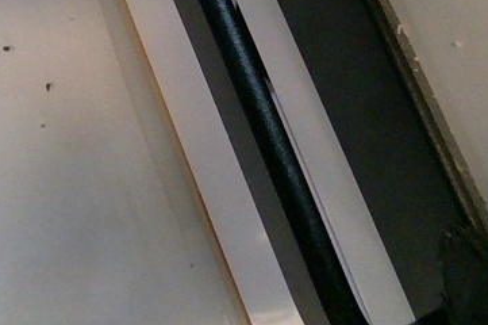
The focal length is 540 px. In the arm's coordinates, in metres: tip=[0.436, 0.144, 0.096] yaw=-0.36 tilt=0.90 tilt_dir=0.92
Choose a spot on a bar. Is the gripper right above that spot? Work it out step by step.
Bar: pixel (250, 84)
Where the gripper would land: (60, 269)
Error right in the image: about 0.005 m
Error up in the image: about 0.029 m
Image right, in the arm's axes = (cos(yaw), sin(yaw)) = (cos(-0.36), sin(-0.36)) = (0.936, -0.352)
Image up, in the arm's axes = (-sin(yaw), cos(yaw)) = (0.352, 0.936)
Move = error right * image right + error up * image up = 0.005 * (0.936, -0.352) + 0.029 * (0.352, 0.936) = (0.015, 0.025) m
New position = tip + move = (0.436, 0.144) + (0.015, 0.025) = (0.451, 0.169) m
Distance to move = sqrt(0.015^2 + 0.025^2) = 0.029 m
Lined up (within 0.02 m)? 0.029 >= 0.02, so no
